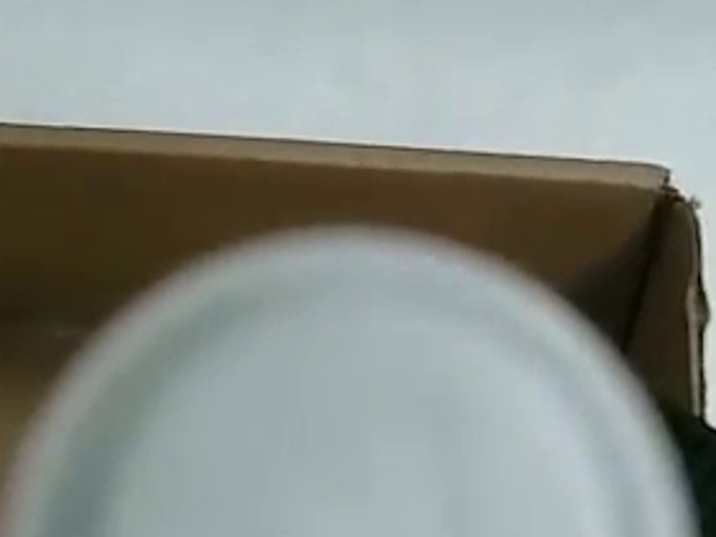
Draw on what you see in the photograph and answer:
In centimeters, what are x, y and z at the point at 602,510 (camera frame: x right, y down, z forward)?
(2.3, 2.2, 10.6)

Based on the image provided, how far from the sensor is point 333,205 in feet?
0.556

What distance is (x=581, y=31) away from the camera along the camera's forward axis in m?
0.246

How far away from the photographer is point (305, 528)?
107 millimetres

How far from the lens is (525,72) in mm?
241

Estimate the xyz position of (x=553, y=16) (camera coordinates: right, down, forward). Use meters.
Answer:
(0.043, -0.055, 0.248)

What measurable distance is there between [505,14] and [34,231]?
116 millimetres

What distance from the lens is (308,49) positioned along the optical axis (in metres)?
0.245

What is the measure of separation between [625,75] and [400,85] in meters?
0.048

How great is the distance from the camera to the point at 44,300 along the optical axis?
7.89 inches

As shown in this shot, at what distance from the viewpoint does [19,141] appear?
16.5cm

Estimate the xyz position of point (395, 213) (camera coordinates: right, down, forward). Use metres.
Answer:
(0.006, -0.008, 0.171)

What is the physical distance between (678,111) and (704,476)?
141 mm

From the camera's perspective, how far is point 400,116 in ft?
0.771

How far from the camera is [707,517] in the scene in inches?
4.12

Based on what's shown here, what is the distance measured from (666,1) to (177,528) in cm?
18.3
